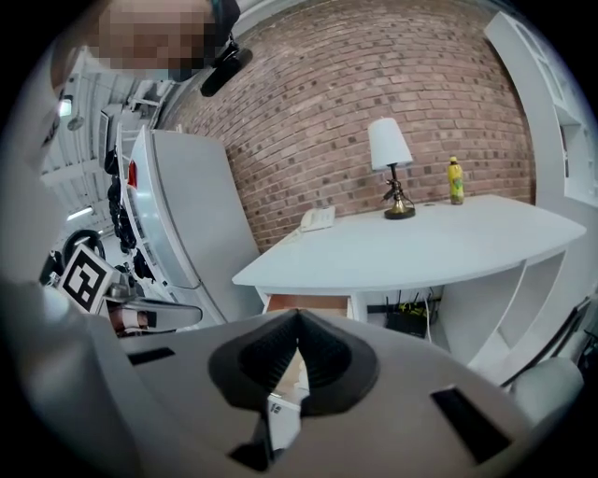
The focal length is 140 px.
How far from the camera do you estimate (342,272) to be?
29.9 cm

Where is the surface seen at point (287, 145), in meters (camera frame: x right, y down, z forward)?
(-0.083, -0.570, 0.753)

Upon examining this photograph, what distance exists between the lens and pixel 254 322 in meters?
0.081

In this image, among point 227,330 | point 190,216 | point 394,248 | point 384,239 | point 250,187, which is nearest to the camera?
point 227,330

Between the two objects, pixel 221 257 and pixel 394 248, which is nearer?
pixel 394 248

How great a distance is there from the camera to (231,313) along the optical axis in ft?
2.392

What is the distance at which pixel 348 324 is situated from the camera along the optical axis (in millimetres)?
81

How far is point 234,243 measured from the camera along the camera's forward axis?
2.796 feet

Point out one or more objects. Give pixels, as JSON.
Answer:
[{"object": "yellow bottle", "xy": [454, 180]}]

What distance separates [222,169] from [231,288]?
77.0cm

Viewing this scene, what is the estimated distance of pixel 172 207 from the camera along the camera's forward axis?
51.3cm

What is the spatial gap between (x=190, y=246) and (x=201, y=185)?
0.345m

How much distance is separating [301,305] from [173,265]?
0.668 metres

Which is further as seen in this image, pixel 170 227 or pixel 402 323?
pixel 402 323

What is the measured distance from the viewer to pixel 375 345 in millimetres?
54

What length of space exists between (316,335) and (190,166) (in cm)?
92.3

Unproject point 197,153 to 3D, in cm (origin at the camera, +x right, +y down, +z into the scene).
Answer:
(-60.1, -50.2, 63.4)

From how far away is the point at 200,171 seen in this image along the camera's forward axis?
656 millimetres
